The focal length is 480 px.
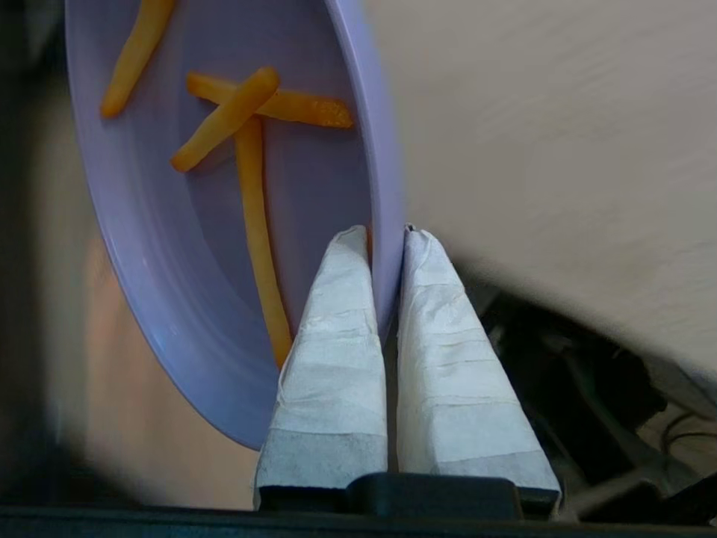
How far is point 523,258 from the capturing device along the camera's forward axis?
25.0cm

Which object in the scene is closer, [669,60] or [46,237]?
[669,60]

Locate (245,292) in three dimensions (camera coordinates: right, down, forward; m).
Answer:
(-0.049, 0.010, 0.208)

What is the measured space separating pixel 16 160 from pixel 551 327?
1.150 feet

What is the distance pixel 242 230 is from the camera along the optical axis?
20.0 centimetres

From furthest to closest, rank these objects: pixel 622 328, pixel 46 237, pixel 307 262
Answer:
1. pixel 46 237
2. pixel 622 328
3. pixel 307 262

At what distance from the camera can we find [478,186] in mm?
239

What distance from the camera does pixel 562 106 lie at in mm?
216

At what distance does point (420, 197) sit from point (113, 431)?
375 millimetres

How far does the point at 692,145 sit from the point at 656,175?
0.056 ft

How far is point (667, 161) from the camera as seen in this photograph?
21.4 cm

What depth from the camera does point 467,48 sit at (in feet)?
0.705

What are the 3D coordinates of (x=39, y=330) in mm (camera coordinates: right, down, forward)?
(-274, 53, 399)

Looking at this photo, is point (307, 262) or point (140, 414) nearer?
point (307, 262)

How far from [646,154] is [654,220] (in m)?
0.031

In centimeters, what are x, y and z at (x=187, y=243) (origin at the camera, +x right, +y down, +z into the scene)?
(-8.0, -1.2, 22.1)

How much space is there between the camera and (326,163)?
15.8 centimetres

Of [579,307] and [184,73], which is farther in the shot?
[579,307]

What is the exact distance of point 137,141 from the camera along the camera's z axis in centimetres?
21.9

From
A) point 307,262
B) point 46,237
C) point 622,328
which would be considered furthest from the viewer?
point 46,237

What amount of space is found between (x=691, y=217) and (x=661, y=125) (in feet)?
0.144

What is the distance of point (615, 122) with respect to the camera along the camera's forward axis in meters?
0.214

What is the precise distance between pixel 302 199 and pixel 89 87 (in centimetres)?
12.0
